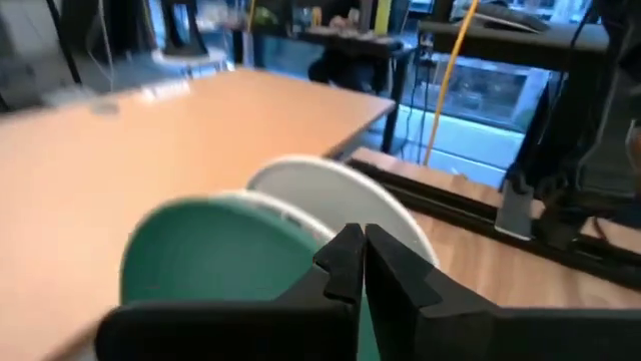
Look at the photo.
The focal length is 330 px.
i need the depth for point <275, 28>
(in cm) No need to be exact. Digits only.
221
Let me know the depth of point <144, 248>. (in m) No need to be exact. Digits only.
0.20
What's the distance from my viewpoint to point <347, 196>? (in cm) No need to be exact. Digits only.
22
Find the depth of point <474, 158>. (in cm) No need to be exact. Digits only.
242
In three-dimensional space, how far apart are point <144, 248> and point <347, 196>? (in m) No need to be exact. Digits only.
0.13
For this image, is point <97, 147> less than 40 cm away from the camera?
No.
